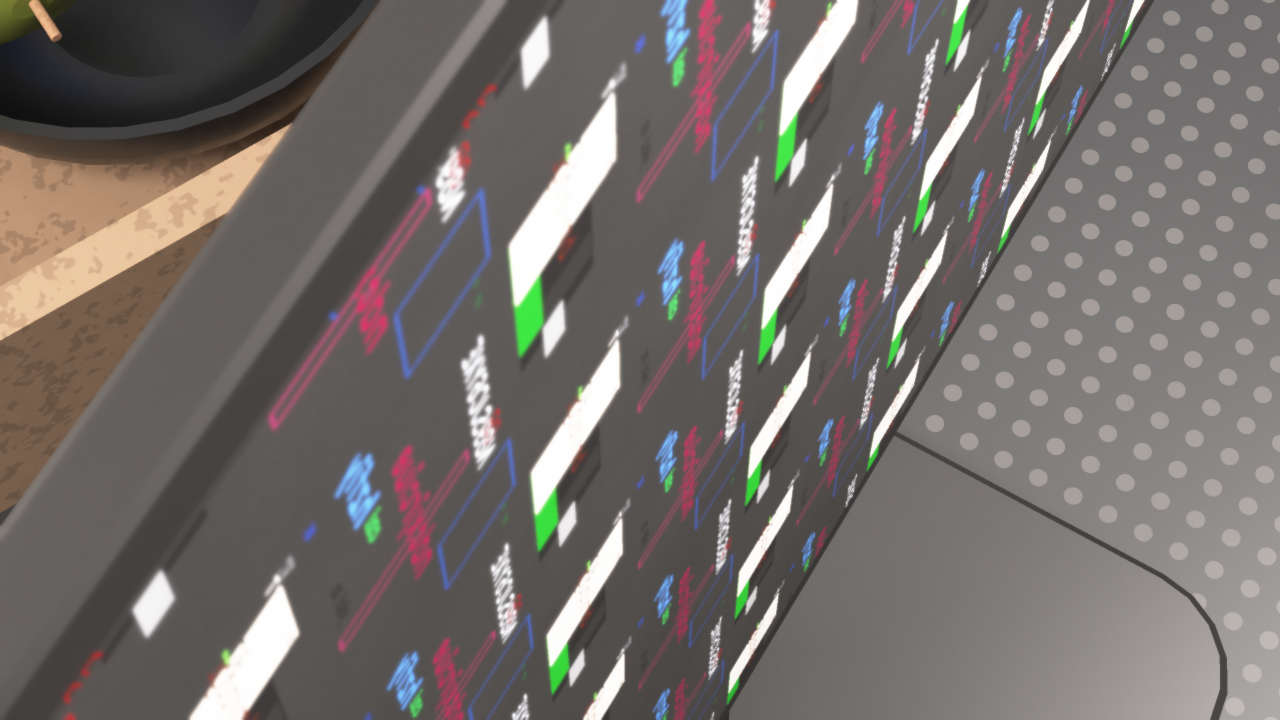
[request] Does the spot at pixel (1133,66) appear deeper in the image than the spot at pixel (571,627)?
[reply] yep
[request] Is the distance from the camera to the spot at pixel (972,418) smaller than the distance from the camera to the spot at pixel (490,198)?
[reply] nope
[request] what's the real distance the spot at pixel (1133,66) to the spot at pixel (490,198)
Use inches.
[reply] approximately 19.4 inches
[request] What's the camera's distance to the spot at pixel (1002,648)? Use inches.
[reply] approximately 24.9 inches
